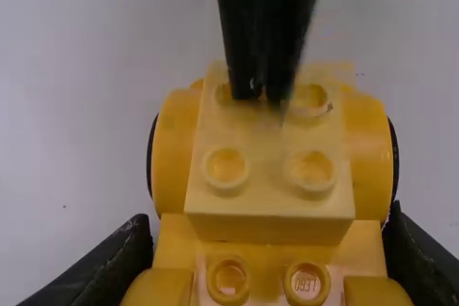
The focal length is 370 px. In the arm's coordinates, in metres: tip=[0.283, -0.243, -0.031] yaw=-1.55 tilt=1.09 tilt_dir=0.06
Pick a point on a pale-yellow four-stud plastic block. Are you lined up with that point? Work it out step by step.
Pale-yellow four-stud plastic block: at (269, 198)
Where the gripper would land, going straight down: (260, 236)
Offset right in the image ≈ 0.004 m
Offset up in the image ≈ -0.003 m
Image right, in the arm's axes = (cos(yaw), sin(yaw)) = (cos(-1.55), sin(-1.55)) = (0.021, -1.000)
Image up, in the arm's axes = (-sin(yaw), cos(yaw)) = (1.000, 0.021)
Move = offset right × image right + offset up × image up = 0.004 × (0.021, -1.000) + (-0.003) × (1.000, 0.021) = (-0.003, -0.004) m
Goal = tip + move = (0.283, -0.243) + (-0.003, -0.004) = (0.280, -0.247) m
Distance to move = √((-0.003)² + (-0.004)²) = 0.005 m
Lined up (within 0.02 m)? 0.005 < 0.02, so yes
